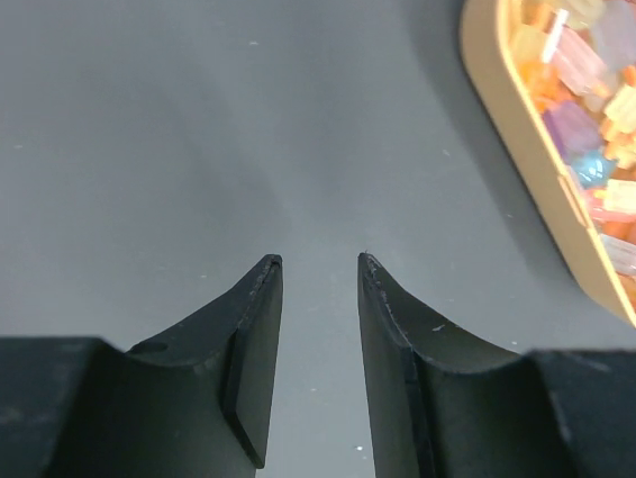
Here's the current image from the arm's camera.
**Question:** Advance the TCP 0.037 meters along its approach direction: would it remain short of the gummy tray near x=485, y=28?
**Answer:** Yes

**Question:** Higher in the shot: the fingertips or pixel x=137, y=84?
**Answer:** Pixel x=137, y=84

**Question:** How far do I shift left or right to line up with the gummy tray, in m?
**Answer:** 0.061 right

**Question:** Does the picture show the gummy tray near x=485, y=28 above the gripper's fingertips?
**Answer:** Yes

